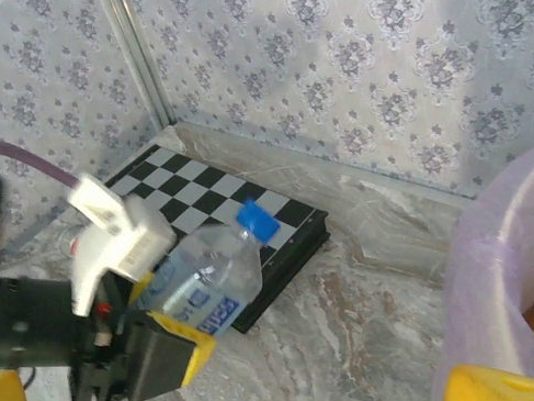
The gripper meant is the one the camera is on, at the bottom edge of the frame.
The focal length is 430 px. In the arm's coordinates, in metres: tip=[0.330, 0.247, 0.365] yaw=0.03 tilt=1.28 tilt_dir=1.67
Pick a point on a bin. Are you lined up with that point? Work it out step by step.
Bin: at (515, 247)
Going straight down, the gripper lands: below the picture
Error right in the picture ≈ 0.096 m
Error up in the picture ≈ 0.063 m
Picture right, in the arm's axes = (cos(yaw), sin(yaw)) = (cos(0.03), sin(0.03)) = (1.000, 0.030)
Picture up, in the arm's axes = (-sin(yaw), cos(yaw)) = (-0.030, 1.000)
Move = error right × picture right + error up × picture up = 0.096 × (1.000, 0.030) + 0.063 × (-0.030, 1.000) = (0.094, 0.066) m
Goal = tip + move = (0.330, 0.247) + (0.094, 0.066) = (0.424, 0.313) m
Distance to move = √(0.094² + 0.066²) = 0.115 m
Lined up (within 0.02 m)? 0.115 ≥ 0.02, so no
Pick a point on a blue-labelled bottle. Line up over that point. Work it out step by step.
Blue-labelled bottle: at (208, 280)
Going straight down, the gripper lands: below the picture
Error right in the picture ≈ -0.048 m
Error up in the picture ≈ 0.146 m
Picture right, in the arm's axes = (cos(yaw), sin(yaw)) = (cos(0.03), sin(0.03)) = (1.000, 0.030)
Picture up, in the arm's axes = (-sin(yaw), cos(yaw)) = (-0.030, 1.000)
Move = error right × picture right + error up × picture up = -0.048 × (1.000, 0.030) + 0.146 × (-0.030, 1.000) = (-0.052, 0.145) m
Goal = tip + move = (0.330, 0.247) + (-0.052, 0.145) = (0.278, 0.392) m
Distance to move = √((-0.052)² + 0.145²) = 0.154 m
Lined up already (within 0.02 m)? 0.154 ≥ 0.02, so no
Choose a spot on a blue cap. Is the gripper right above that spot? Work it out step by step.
Blue cap: at (252, 215)
Going straight down, the gripper lands: below the picture
Error right in the picture ≈ -0.011 m
Error up in the picture ≈ 0.178 m
Picture right, in the arm's axes = (cos(yaw), sin(yaw)) = (cos(0.03), sin(0.03)) = (1.000, 0.030)
Picture up, in the arm's axes = (-sin(yaw), cos(yaw)) = (-0.030, 1.000)
Move = error right × picture right + error up × picture up = -0.011 × (1.000, 0.030) + 0.178 × (-0.030, 1.000) = (-0.016, 0.178) m
Goal = tip + move = (0.330, 0.247) + (-0.016, 0.178) = (0.314, 0.425) m
Distance to move = √((-0.016)² + 0.178²) = 0.179 m
Lined up (within 0.02 m)? 0.179 ≥ 0.02, so no
